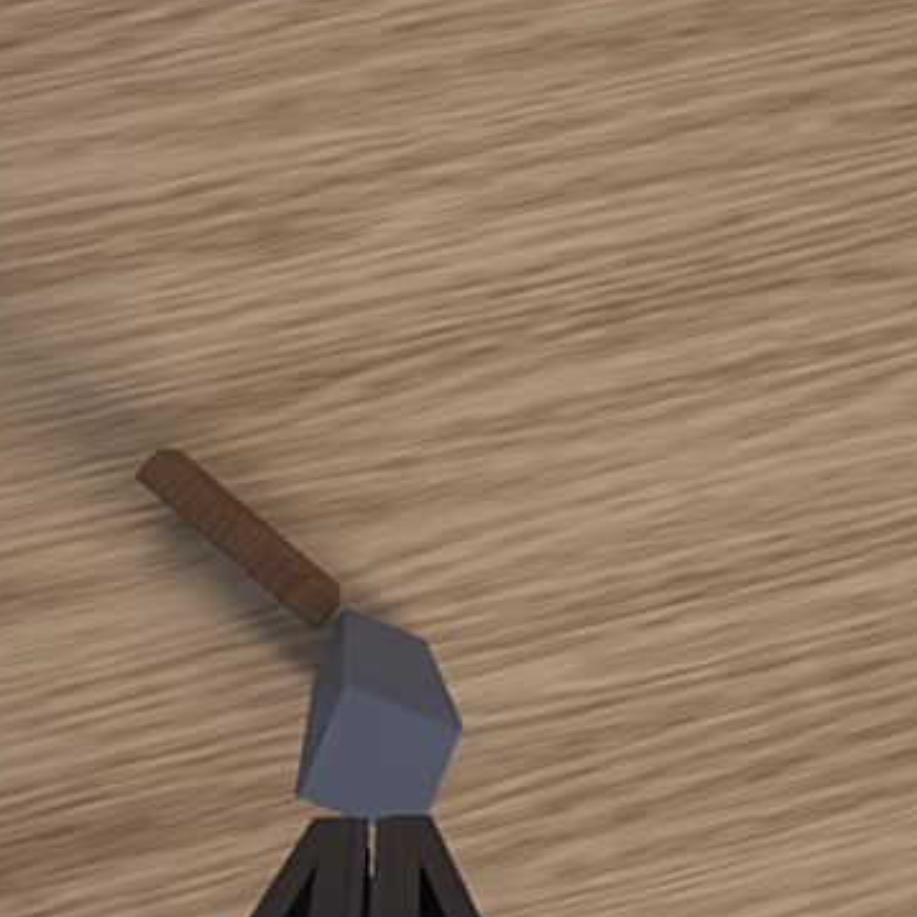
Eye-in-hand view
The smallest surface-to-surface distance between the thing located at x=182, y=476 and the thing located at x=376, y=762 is 0.4 centimeters.
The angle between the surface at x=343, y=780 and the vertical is 90 deg.
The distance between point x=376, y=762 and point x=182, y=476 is 8.4 centimeters.
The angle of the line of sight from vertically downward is 7 deg.
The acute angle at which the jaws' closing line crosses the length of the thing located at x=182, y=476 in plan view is 42 deg.
